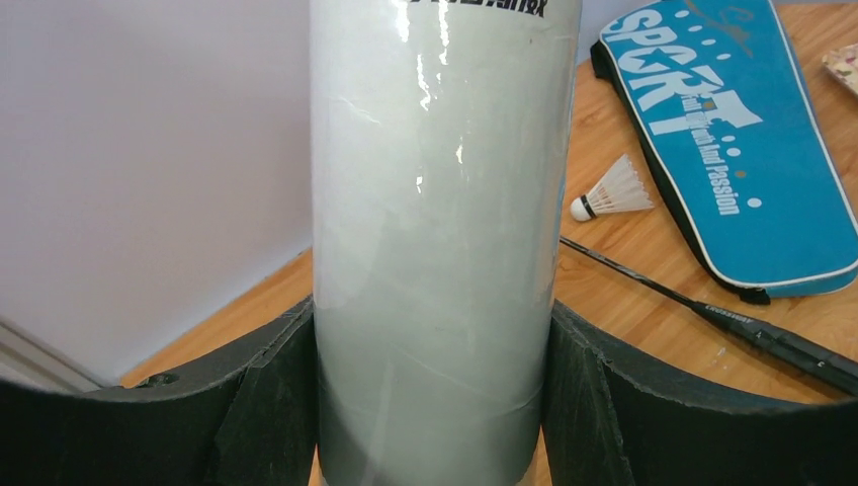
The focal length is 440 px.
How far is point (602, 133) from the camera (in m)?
0.594
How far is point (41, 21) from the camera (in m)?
0.449
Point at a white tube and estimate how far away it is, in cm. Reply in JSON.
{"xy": [435, 203], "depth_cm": 8.3}
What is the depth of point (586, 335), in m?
0.104
